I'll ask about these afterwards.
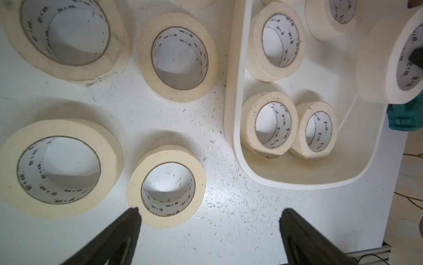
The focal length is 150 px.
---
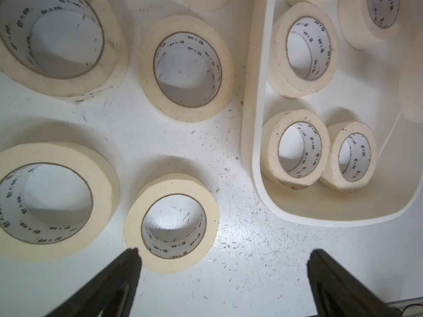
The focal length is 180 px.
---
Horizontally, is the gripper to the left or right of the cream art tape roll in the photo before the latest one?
Right
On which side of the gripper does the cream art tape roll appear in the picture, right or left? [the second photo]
Left
